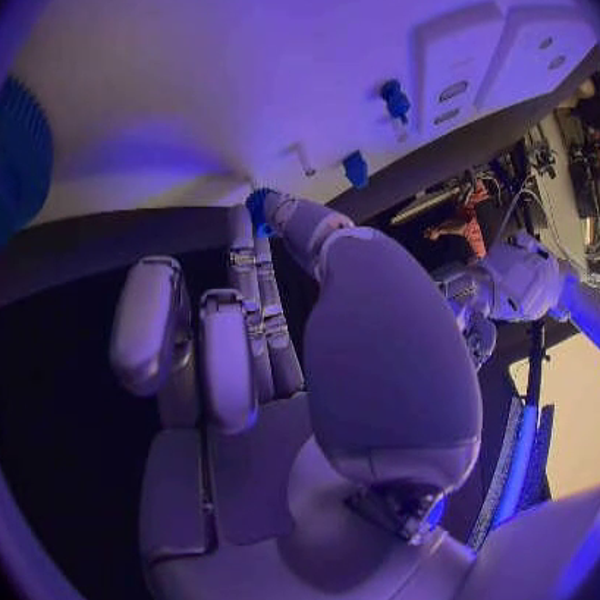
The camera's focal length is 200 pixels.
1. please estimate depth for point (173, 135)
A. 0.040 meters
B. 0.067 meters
B.
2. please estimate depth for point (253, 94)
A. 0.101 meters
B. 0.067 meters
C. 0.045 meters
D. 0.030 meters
B.
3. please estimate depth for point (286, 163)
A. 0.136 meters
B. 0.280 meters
A.
